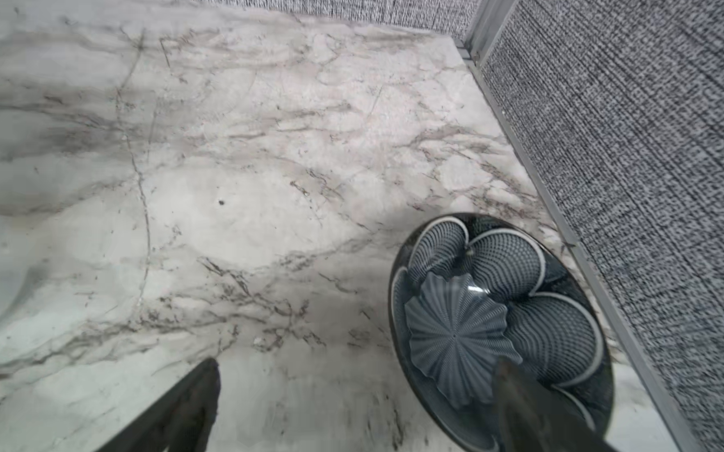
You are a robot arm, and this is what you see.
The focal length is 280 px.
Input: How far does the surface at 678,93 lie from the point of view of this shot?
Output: Somewhere near 24.4cm.
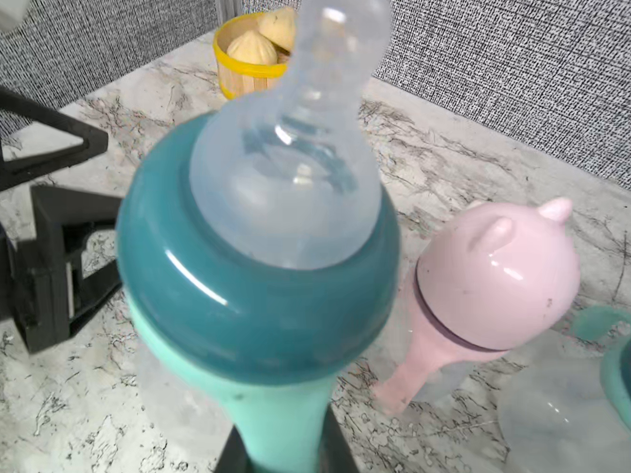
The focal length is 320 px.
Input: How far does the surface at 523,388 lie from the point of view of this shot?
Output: Somewhere near 30.5cm.
